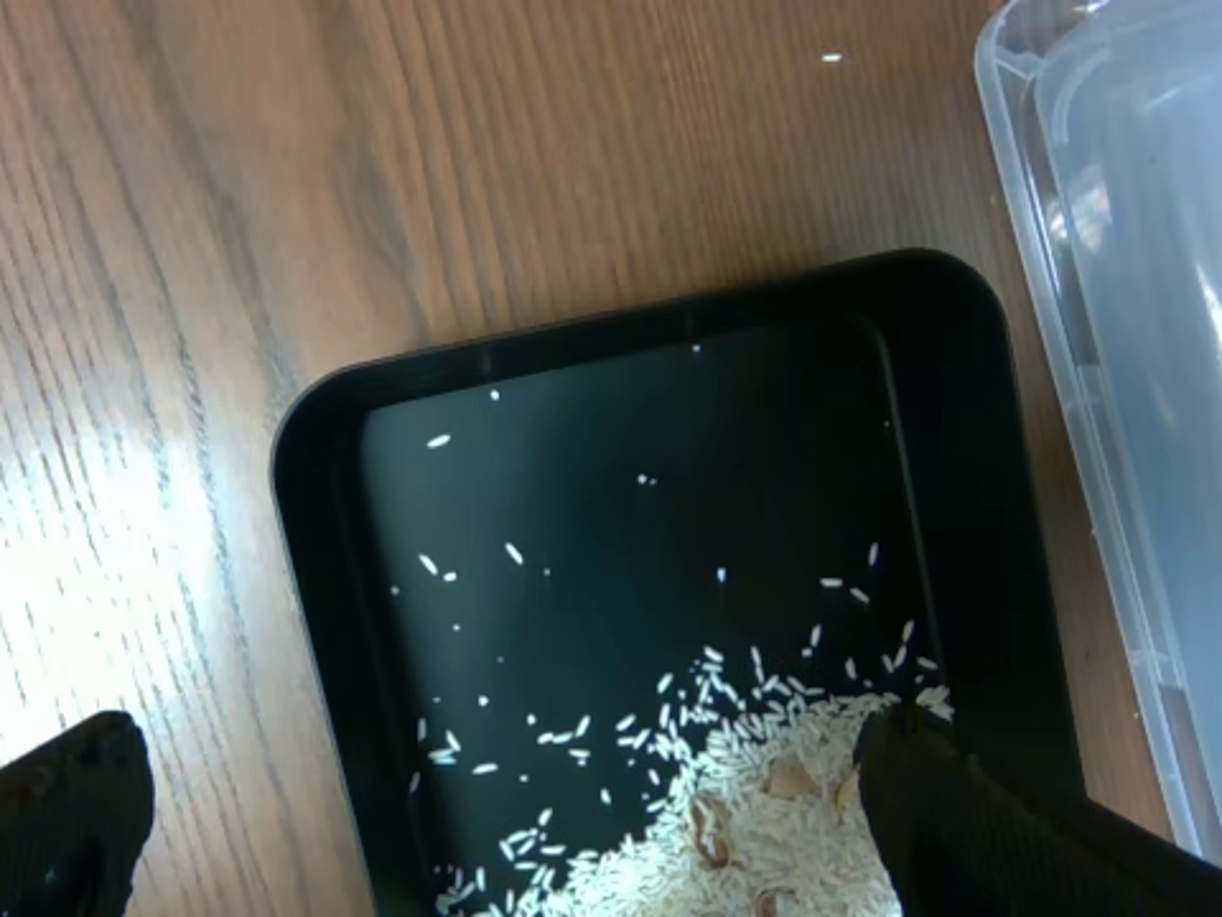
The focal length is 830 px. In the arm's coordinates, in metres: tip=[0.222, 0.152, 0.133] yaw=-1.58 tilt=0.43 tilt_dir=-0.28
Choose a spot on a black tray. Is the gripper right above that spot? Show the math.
Black tray: pixel (808, 403)
Where the gripper would land: (438, 557)
Error right in the image: about 0.108 m
Error up in the image: about 0.045 m
Image right, in the arm's axes = (cos(yaw), sin(yaw)) = (cos(-1.58), sin(-1.58)) = (-0.009, -1.000)
Image up, in the arm's axes = (-sin(yaw), cos(yaw)) = (1.000, -0.009)
Move = error right * image right + error up * image up = 0.108 * (-0.009, -1.000) + 0.045 * (1.000, -0.009) = (0.044, -0.108) m
Target = tip + move = (0.222, 0.152) + (0.044, -0.108) = (0.266, 0.044) m
Length of the move = sqrt(0.044^2 + (-0.108)^2) = 0.117 m
Lined up (within 0.02 m)? 0.117 >= 0.02, so no
